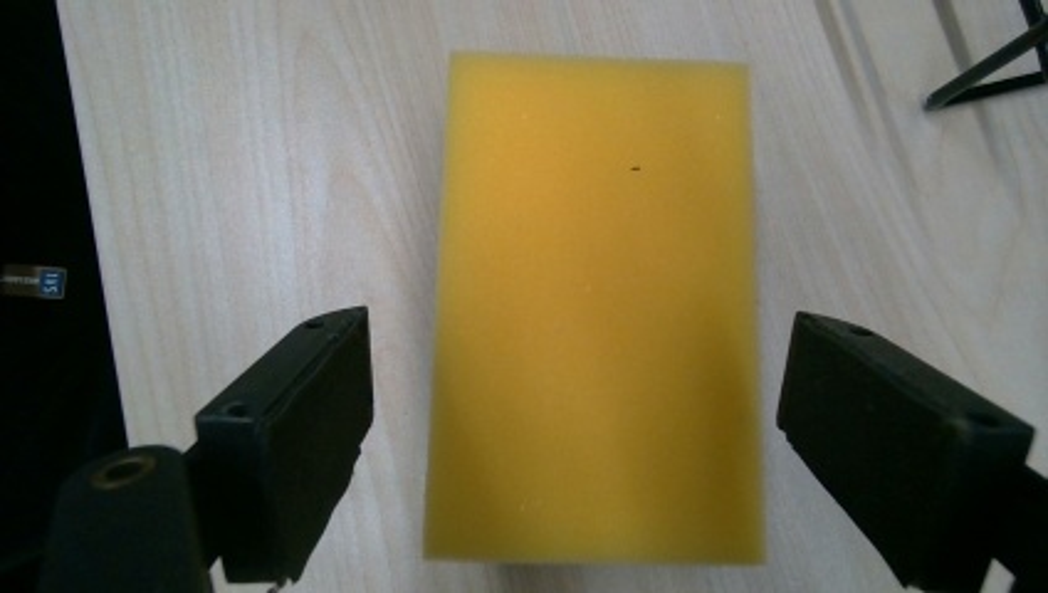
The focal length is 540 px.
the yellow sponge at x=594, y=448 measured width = 6.8cm.
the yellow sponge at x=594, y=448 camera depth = 11.0cm.
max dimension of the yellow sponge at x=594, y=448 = 10.7cm.
